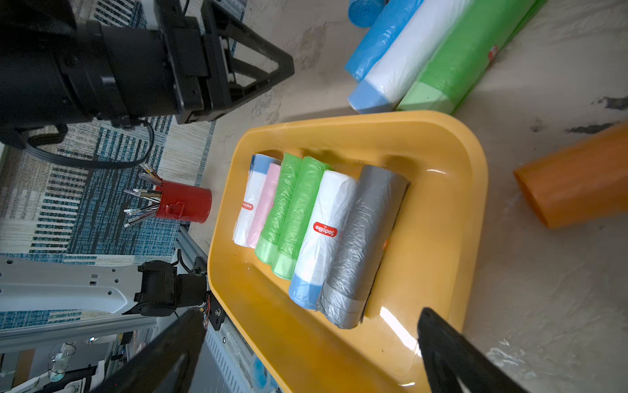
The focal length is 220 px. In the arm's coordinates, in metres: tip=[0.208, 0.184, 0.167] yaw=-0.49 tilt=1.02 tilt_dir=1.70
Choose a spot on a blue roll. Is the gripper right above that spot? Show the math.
Blue roll: pixel (395, 15)
Where the gripper would land: (428, 294)
Error right in the picture ≈ 0.019 m (measured in the arm's xy plane; from this camera angle, the point appears left of the landing spot)
Error up in the picture ≈ 0.266 m
Picture right, in the arm's axes = (cos(yaw), sin(yaw)) = (cos(-0.49), sin(-0.49)) = (0.882, -0.471)
Picture up, in the arm's axes = (-sin(yaw), cos(yaw)) = (0.471, 0.882)
Move = error right · picture right + error up · picture up = 0.019 · (0.882, -0.471) + 0.266 · (0.471, 0.882) = (0.142, 0.226) m
Target = tip + move = (0.208, 0.184) + (0.142, 0.226) = (0.350, 0.410) m
Length of the move = √(0.142² + 0.226²) = 0.267 m
Lined up (within 0.02 m)? 0.267 ≥ 0.02, so no
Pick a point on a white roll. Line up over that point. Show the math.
White roll: pixel (260, 161)
Where the gripper would land: (428, 294)
Error right in the picture ≈ -0.218 m
Error up in the picture ≈ 0.179 m
Picture right, in the arm's axes = (cos(yaw), sin(yaw)) = (cos(-0.49), sin(-0.49)) = (0.882, -0.471)
Picture up, in the arm's axes = (-sin(yaw), cos(yaw)) = (0.471, 0.882)
Move = error right · picture right + error up · picture up = -0.218 · (0.882, -0.471) + 0.179 · (0.471, 0.882) = (-0.108, 0.261) m
Target = tip + move = (0.208, 0.184) + (-0.108, 0.261) = (0.100, 0.445) m
Length of the move = √((-0.108)² + 0.261²) = 0.282 m
Lined up before the move (within 0.02 m)? 0.282 ≥ 0.02, so no
